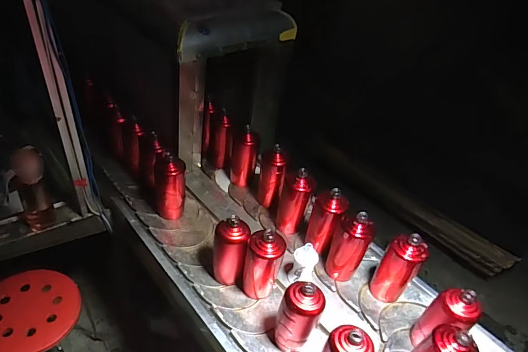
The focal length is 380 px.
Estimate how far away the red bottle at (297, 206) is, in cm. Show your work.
Opposite edges: (304, 168), (282, 233)
Real size ≈ 18.9 cm
Apparent size = sqrt((304 - 282)^2 + (233 - 168)^2) = 69 px
Distance from the camera = focal length * real size / apparent size = 380 * 18.9 / 69 = 104.1 cm
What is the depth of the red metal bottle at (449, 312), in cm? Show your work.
Opposite edges: (409, 331), (481, 310)
Real size ≈ 15.7 cm
Apparent size = sqrt((481 - 409)^2 + (331 - 310)^2) = 75 px
Distance from the camera = focal length * real size / apparent size = 380 * 15.7 / 75 = 79.5 cm
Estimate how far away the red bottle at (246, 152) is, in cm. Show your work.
Opposite edges: (249, 125), (239, 187)
Real size ≈ 19.7 cm
Apparent size = sqrt((249 - 239)^2 + (187 - 125)^2) = 63 px
Distance from the camera = focal length * real size / apparent size = 380 * 19.7 / 63 = 118.8 cm
